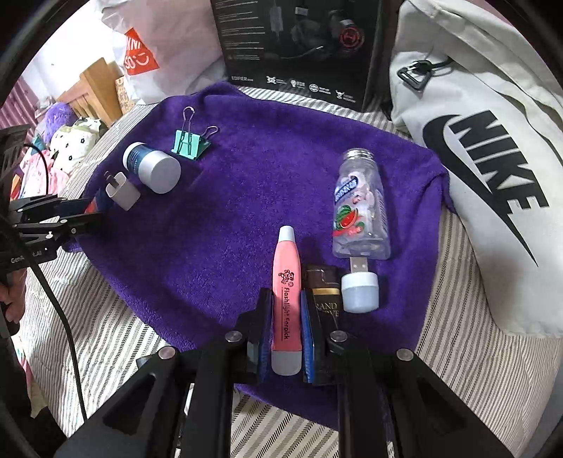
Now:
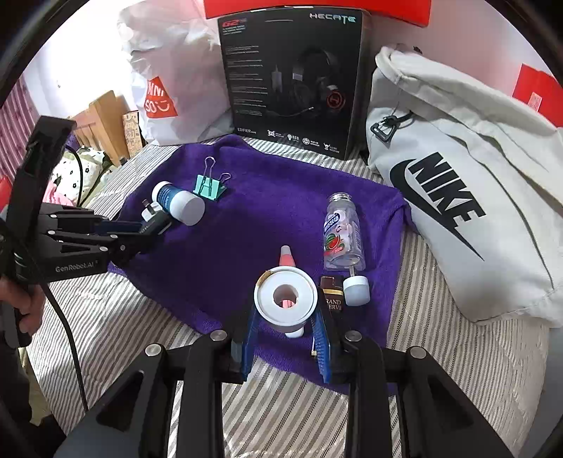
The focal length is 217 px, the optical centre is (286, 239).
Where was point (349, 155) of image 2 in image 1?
[367, 106]
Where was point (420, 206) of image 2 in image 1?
[463, 177]
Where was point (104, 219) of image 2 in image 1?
[64, 200]
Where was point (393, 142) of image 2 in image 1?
[427, 92]
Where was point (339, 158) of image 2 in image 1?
[354, 109]
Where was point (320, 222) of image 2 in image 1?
[330, 187]
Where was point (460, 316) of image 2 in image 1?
[491, 324]
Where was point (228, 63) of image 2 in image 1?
[216, 5]
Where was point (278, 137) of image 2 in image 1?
[279, 85]
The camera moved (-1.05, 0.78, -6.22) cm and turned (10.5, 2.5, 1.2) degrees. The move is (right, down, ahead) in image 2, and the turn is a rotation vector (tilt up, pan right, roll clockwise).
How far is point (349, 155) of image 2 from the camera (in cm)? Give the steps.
Same point in image 1: (367, 106)
Lens distortion: too large to triangulate
Estimated depth ≈ 31.6 cm
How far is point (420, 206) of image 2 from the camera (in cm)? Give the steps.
Same point in image 1: (463, 177)
Lens distortion: too large to triangulate
Estimated depth ≈ 19.8 cm
